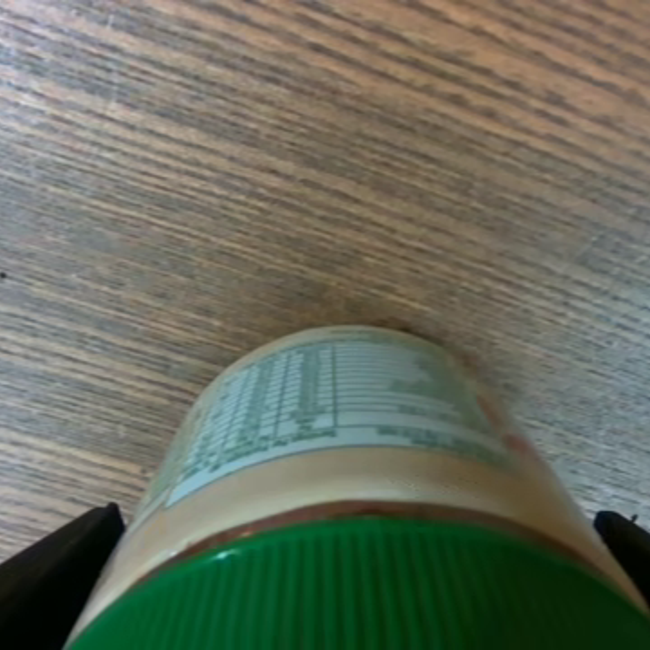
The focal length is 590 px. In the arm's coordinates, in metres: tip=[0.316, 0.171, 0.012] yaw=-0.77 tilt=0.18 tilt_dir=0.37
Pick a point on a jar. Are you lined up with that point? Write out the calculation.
Jar: at (345, 416)
Spot straight below the gripper: (346, 466)
Error right in the image ≈ -0.002 m
Error up in the image ≈ 0.027 m
Image right, in the arm's axes = (cos(yaw), sin(yaw)) = (cos(-0.77), sin(-0.77)) = (0.718, -0.696)
Image up, in the arm's axes = (-sin(yaw), cos(yaw)) = (0.696, 0.718)
Move = error right × image right + error up × image up = -0.002 × (0.718, -0.696) + 0.027 × (0.696, 0.718) = (0.017, 0.021) m
Target = tip + move = (0.316, 0.171) + (0.017, 0.021) = (0.333, 0.192) m
Distance to move = √(0.017² + 0.021²) = 0.027 m
Lined up (within 0.02 m)? 0.027 ≥ 0.02, so no
